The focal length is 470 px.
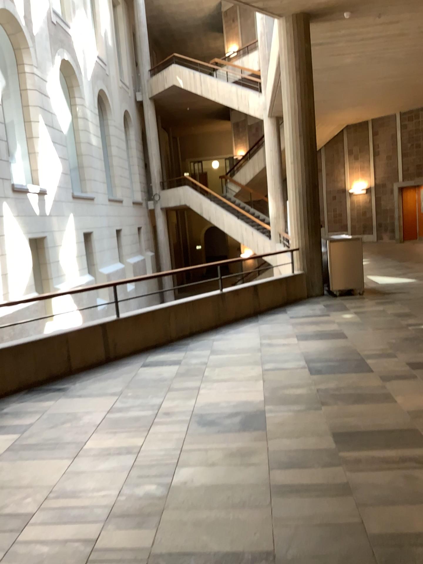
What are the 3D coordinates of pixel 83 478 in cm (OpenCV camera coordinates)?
(-81, 130, 303)

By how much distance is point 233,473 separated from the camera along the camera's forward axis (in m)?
2.92

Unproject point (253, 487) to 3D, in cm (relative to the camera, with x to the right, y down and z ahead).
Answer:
(25, 124, 277)

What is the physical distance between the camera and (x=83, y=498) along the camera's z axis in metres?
2.80

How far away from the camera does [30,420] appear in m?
4.04

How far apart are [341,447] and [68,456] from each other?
189 centimetres

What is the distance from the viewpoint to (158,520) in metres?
2.54

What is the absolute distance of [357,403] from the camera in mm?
3807

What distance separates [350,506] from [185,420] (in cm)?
155

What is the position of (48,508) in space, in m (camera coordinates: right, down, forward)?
(-0.94, 1.35, 2.73)

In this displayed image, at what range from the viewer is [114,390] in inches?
182

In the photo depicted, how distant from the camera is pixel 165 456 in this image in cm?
321

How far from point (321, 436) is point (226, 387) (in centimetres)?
126

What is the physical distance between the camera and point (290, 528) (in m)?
2.38

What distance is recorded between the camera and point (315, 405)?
3.82 metres
